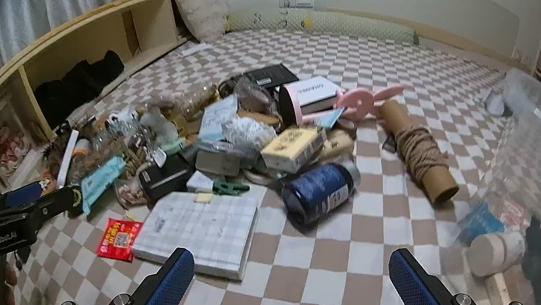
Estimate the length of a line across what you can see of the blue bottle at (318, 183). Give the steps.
Actual span: about 5.1 cm
Edges: (310, 170), (333, 208)
Apparent span = sqrt((333 - 310)^2 + (208 - 170)^2) = 44 px
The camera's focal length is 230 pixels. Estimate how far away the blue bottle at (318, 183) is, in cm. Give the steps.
Depth = focal length * actual span / apparent span = 230 * 5.1 / 44 = 26.7 cm
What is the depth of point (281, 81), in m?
0.448
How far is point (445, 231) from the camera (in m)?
0.248
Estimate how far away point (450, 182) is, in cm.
25.5
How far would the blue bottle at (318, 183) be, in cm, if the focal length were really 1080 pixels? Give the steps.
Depth = focal length * actual span / apparent span = 1080 * 5.1 / 44 = 125.2 cm
